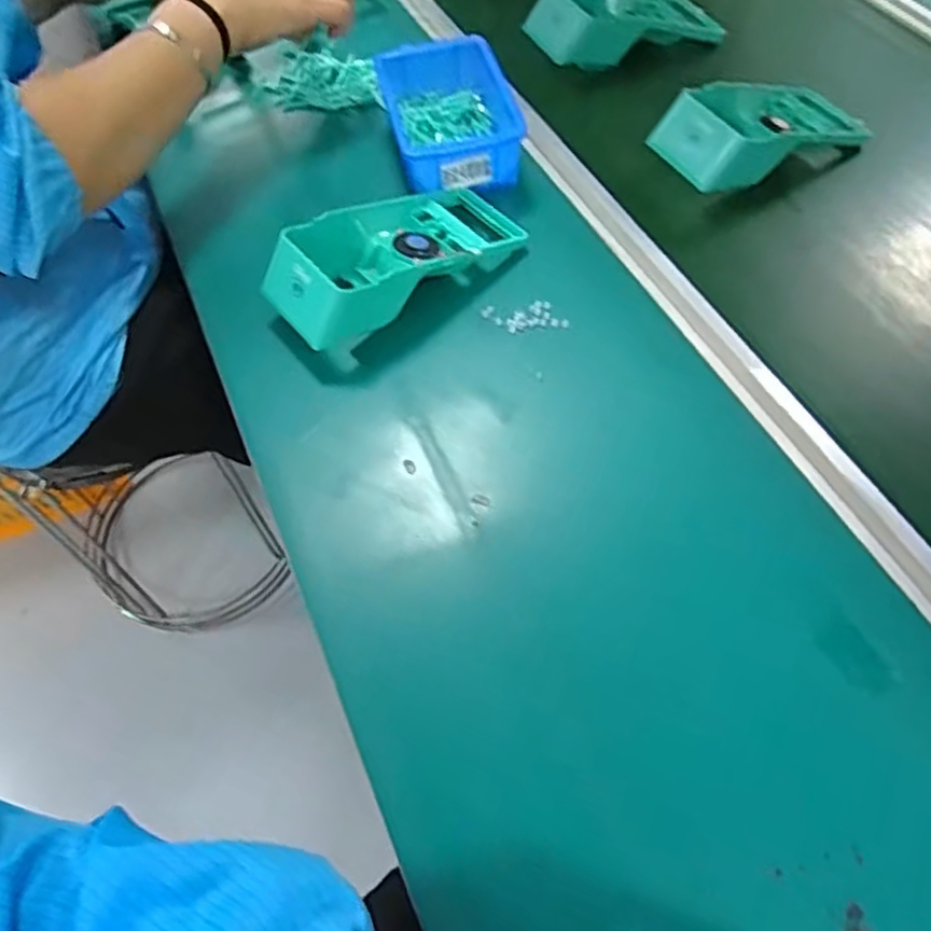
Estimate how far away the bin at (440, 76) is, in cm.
58.8
